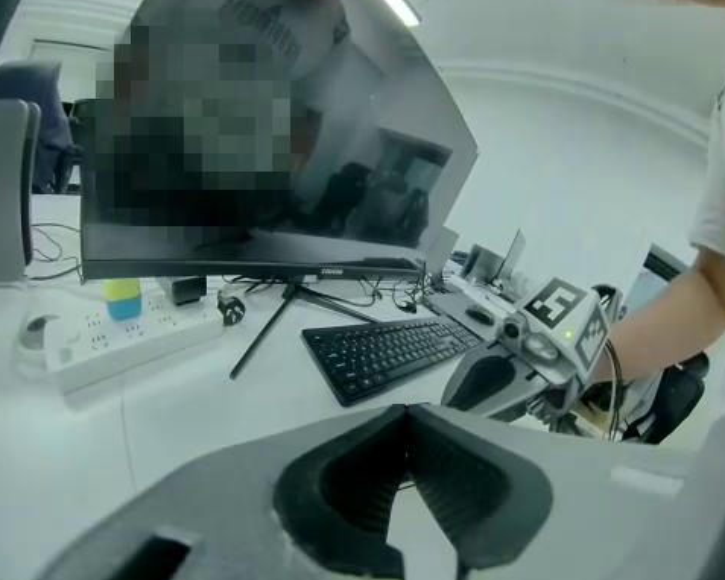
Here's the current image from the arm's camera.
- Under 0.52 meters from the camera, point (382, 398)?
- Yes.
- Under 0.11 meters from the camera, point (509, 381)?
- No.
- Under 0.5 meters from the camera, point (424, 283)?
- No.
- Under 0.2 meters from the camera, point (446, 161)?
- No.
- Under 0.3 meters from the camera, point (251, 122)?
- Yes.
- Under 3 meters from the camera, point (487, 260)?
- Yes.
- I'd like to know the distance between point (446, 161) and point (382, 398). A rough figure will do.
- ~0.46 meters.
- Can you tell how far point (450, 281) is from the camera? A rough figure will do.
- ~1.15 meters.
